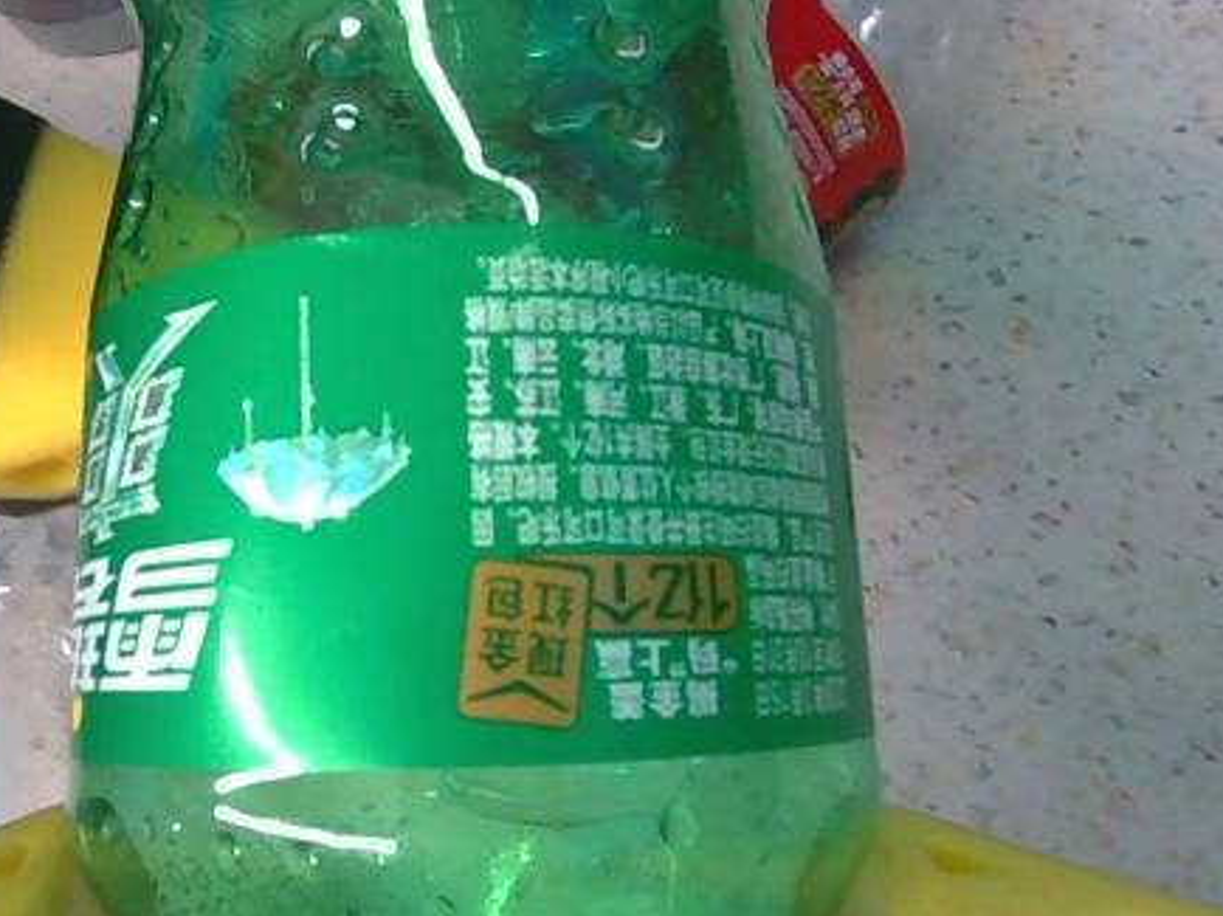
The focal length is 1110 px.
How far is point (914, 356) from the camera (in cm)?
24.1
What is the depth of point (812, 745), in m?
0.073
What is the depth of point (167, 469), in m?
0.071
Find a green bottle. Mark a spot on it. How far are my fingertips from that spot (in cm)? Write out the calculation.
Where the fingertips would meet: pixel (476, 869), depth ~ 9.3 cm
Green bottle: pixel (477, 756), depth ~ 6.4 cm
Forward = object depth - fingertip depth = 6.4 - 9.3 = -2.9 cm
Right of the fingertips ~ 0.0 cm
Down from the fingertips ~ -1.7 cm
Distance = sqrt(forward**2 + right**2 + down**2) = sqrt((-2.9)**2 + 0.0**2 + (-1.7)**2) = 3.4 cm
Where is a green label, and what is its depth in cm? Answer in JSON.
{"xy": [446, 497], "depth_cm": 6.6}
